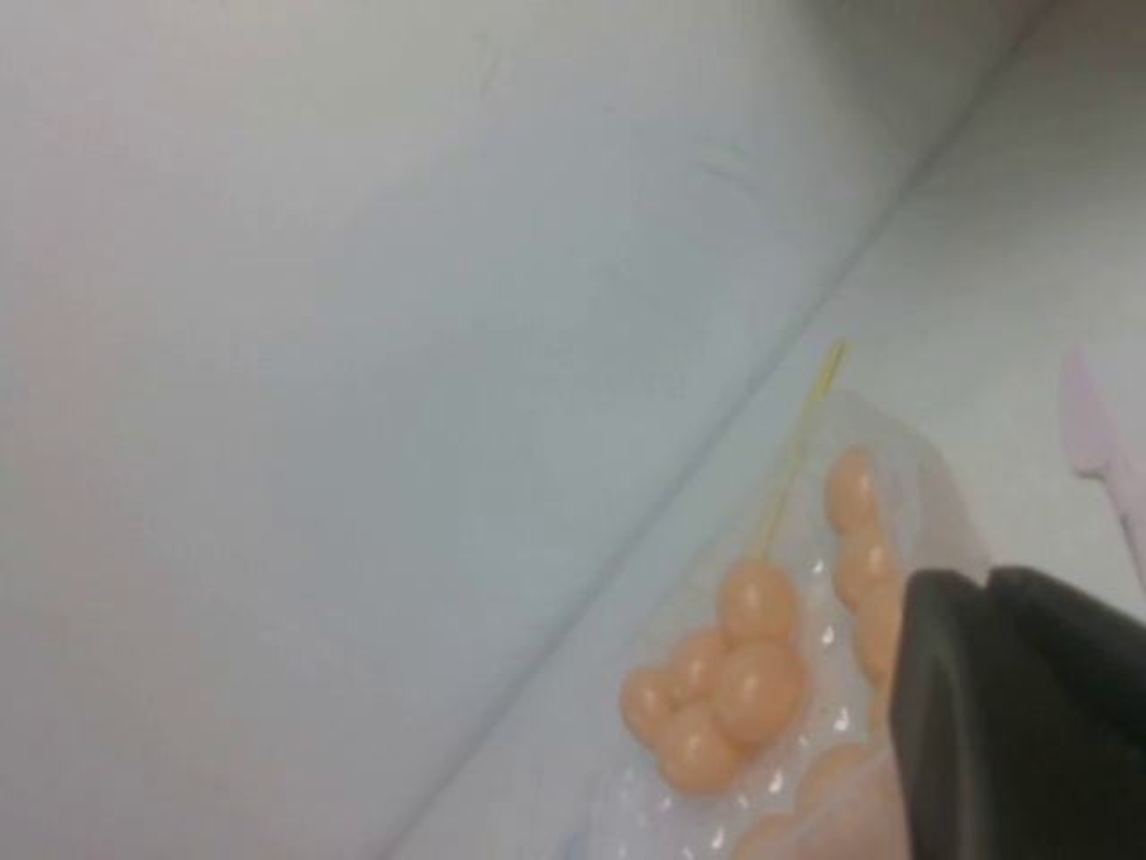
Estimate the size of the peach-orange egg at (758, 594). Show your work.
Real size ≈ 4.2 cm
Opposite edges: (758, 559), (758, 640)
Apparent size = 640 − 559 = 81 px
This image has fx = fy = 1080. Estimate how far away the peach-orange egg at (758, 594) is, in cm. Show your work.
Depth = focal length × real size ÷ apparent size = 1080 × 4.2 ÷ 81 = 56.0 cm
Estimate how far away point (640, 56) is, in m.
0.671
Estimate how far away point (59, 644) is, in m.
0.771
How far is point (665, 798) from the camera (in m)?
0.599
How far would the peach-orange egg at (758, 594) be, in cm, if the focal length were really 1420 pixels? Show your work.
Depth = focal length × real size ÷ apparent size = 1420 × 4.2 ÷ 81 = 73.6 cm
